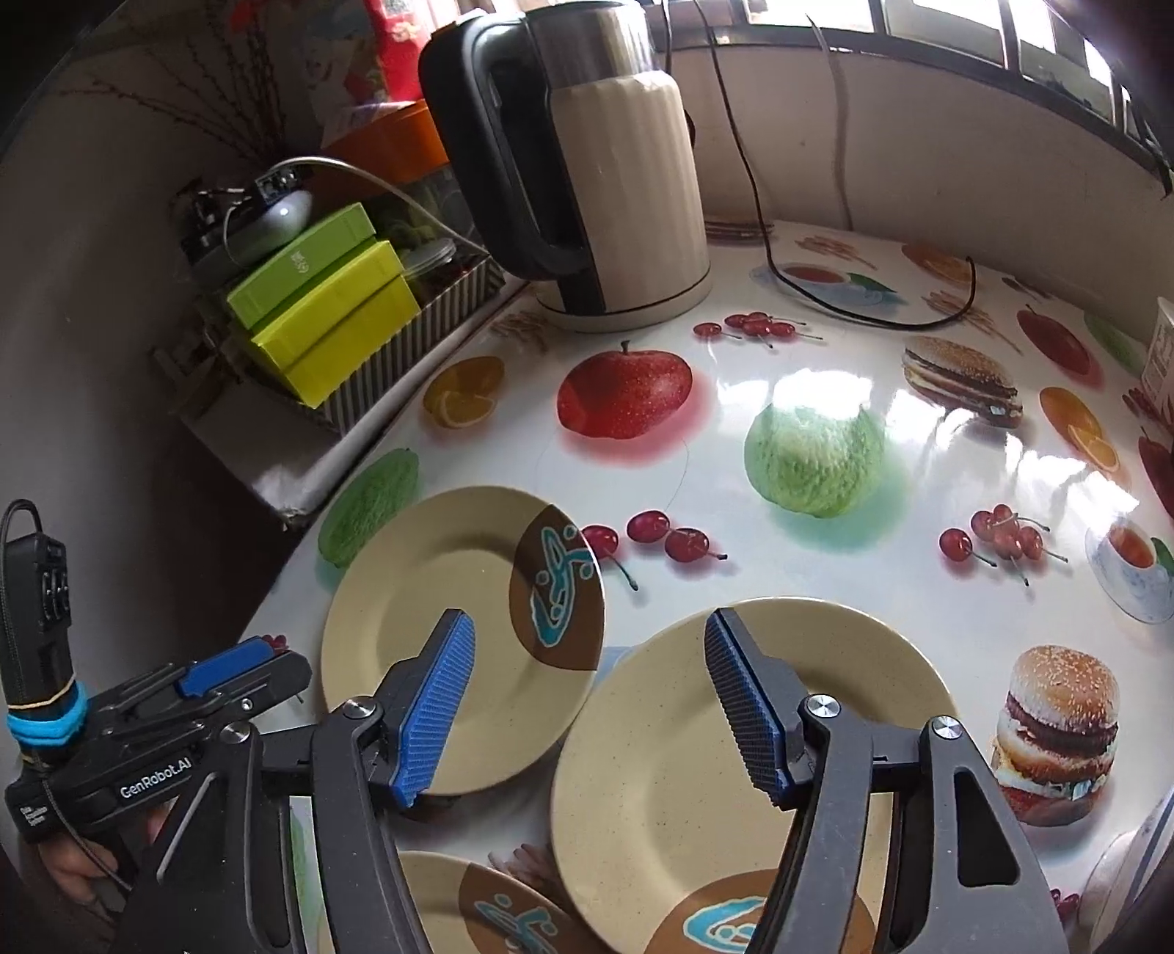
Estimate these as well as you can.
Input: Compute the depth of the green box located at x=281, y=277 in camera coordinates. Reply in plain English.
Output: 0.289 metres or so.
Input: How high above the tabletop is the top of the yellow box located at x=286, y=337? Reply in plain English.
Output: It reaches 0.096 metres.
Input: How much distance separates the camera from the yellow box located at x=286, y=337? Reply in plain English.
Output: That's 0.295 metres.
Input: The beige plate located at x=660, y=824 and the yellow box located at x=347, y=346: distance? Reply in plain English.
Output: Estimated: 0.408 metres.
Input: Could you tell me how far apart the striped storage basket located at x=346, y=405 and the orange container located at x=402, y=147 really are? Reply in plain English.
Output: About 0.262 metres, straight-line.
